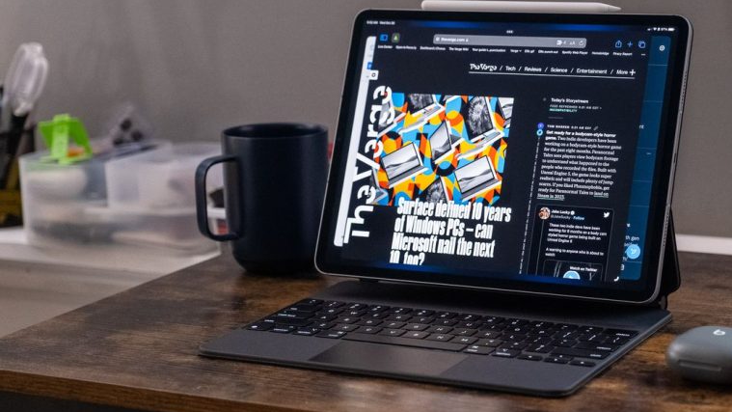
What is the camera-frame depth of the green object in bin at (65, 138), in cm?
174.4
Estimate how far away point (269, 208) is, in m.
1.166
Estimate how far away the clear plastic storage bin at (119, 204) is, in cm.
170.3
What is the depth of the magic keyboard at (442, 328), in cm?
94.6
